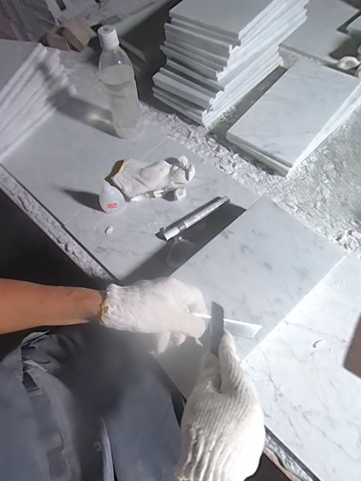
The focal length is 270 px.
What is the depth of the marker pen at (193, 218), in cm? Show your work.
Opposite edges: (161, 238), (229, 198)
Physical span across the line of sight ≈ 14.7 cm
Span in the image = sqrt((229 - 161)^2 + (238 - 198)^2) = 79 px
Distance from the camera = focal length * physical span / span in the image = 270 * 14.7 / 79 = 50.2 cm
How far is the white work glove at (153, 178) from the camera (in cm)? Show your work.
Opposite edges: (110, 179), (195, 174)
Physical span across the line of sight ≈ 17.1 cm
Span in the image = sqrt((195 - 110)^2 + (179 - 174)^2) = 85 px
Distance from the camera = focal length * physical span / span in the image = 270 * 17.1 / 85 = 54.3 cm
